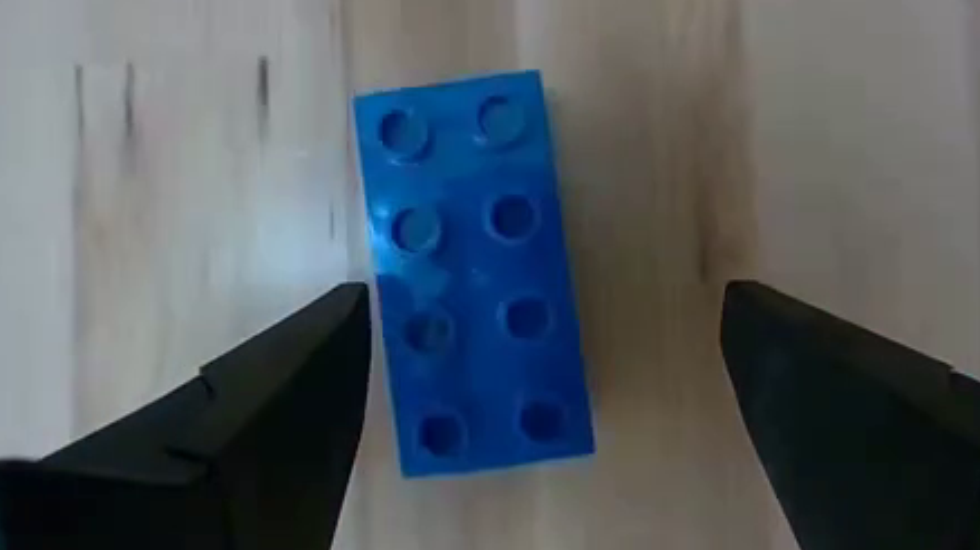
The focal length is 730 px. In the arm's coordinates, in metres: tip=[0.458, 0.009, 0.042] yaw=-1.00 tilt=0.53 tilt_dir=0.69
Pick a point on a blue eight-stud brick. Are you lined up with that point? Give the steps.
Blue eight-stud brick: at (473, 276)
Going straight down, the gripper lands at: (545, 320)
Error right in the image: about -0.012 m
Error up in the image: about 0.008 m
Image right, in the arm's axes = (cos(yaw), sin(yaw)) = (cos(-1.00), sin(-1.00)) = (0.540, -0.841)
Image up, in the arm's axes = (-sin(yaw), cos(yaw)) = (0.841, 0.540)
Move = error right * image right + error up * image up = -0.012 * (0.540, -0.841) + 0.008 * (0.841, 0.540) = (0.000, 0.014) m
New position = tip + move = (0.458, 0.009) + (0.000, 0.014) = (0.458, 0.023) m
Distance to move = sqrt(0.000^2 + 0.014^2) = 0.014 m
Lined up (within 0.02 m)? 0.014 < 0.02, so yes
